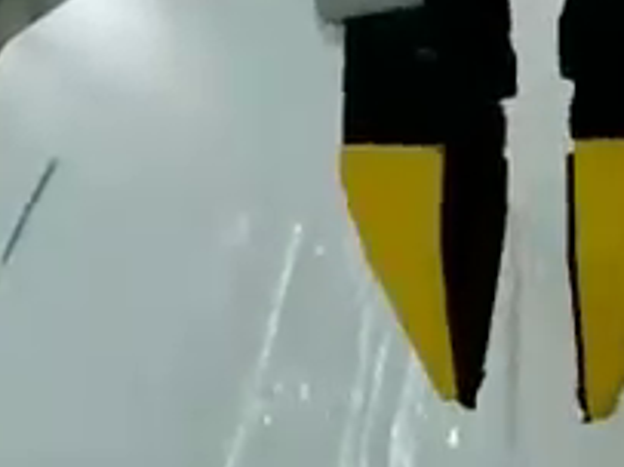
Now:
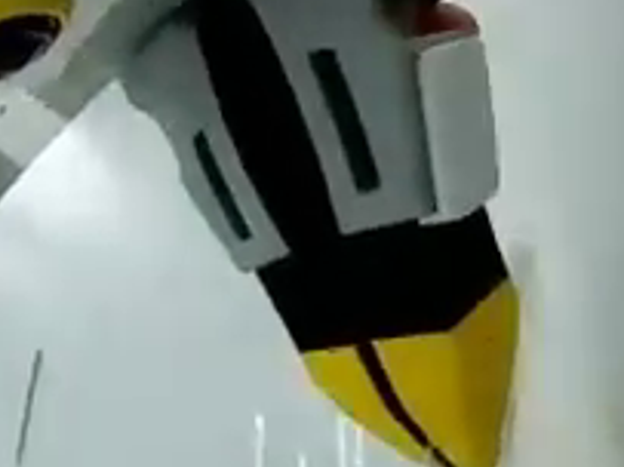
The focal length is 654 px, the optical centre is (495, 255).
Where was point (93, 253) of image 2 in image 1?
[136, 69]
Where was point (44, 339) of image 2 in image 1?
[64, 139]
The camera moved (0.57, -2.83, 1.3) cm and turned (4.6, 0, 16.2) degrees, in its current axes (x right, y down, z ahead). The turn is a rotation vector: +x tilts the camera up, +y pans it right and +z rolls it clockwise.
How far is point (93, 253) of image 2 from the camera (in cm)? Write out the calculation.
In image 1: (136, 69)
Lens distortion: too large to triangulate
Depth by eye ~ 49.7 cm
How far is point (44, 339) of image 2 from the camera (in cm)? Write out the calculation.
In image 1: (64, 139)
Lens distortion: too large to triangulate
Depth by eye ~ 48.1 cm
